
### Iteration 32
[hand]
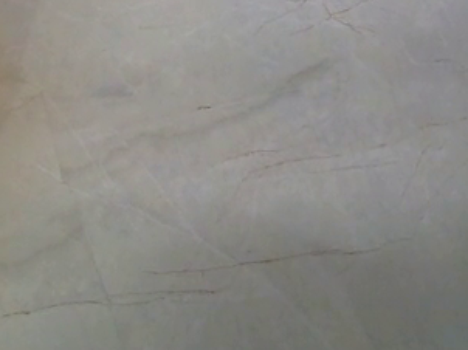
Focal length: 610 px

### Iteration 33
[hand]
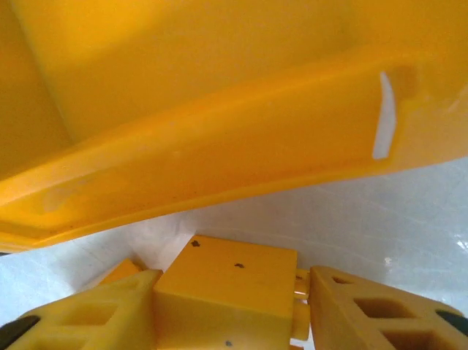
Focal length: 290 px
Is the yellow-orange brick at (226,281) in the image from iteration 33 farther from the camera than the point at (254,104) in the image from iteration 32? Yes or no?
no

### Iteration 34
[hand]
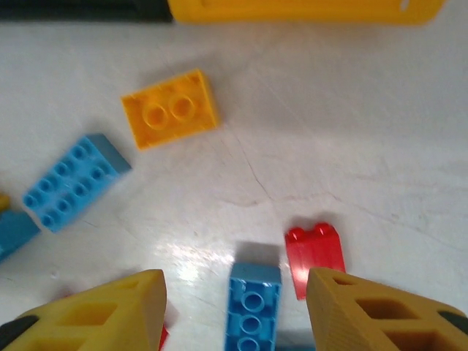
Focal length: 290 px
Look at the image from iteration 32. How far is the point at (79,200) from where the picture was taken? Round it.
19 centimeters

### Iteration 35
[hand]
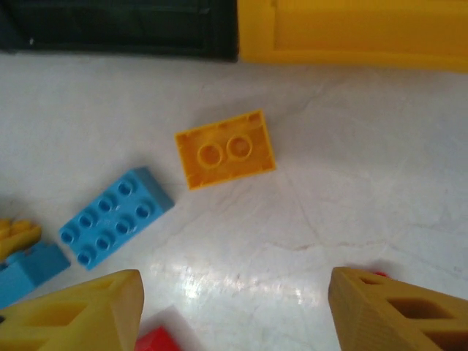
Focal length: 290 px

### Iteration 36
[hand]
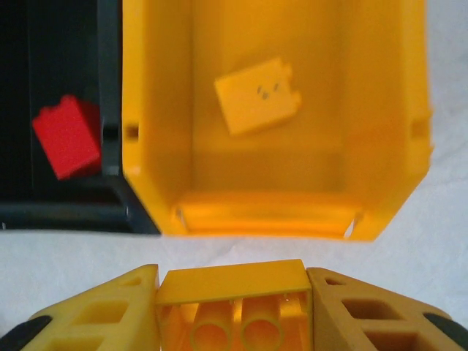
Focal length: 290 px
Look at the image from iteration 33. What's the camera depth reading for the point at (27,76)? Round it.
9 centimeters
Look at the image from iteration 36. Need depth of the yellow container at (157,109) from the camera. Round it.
13 centimeters
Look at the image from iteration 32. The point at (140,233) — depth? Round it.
18 centimeters
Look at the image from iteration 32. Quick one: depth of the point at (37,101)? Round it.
22 centimeters
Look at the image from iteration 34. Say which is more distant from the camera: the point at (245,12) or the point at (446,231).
the point at (446,231)
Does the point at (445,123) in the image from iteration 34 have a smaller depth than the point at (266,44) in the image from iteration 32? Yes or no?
yes
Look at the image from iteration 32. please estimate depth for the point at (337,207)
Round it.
18 centimeters
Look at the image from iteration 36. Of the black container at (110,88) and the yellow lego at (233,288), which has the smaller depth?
the yellow lego
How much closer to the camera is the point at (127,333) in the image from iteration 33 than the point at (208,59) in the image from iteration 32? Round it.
15 centimeters
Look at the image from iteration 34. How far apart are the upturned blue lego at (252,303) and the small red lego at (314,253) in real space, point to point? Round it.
5 centimeters
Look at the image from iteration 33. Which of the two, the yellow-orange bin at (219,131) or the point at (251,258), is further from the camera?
the point at (251,258)
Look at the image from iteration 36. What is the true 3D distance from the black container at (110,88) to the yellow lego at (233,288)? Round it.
9 centimeters
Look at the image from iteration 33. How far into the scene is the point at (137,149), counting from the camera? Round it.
5 centimeters
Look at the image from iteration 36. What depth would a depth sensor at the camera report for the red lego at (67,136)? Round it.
17 centimeters
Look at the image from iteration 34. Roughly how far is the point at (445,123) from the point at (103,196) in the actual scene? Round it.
22 centimeters
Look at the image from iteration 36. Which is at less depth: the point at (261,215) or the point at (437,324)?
the point at (437,324)
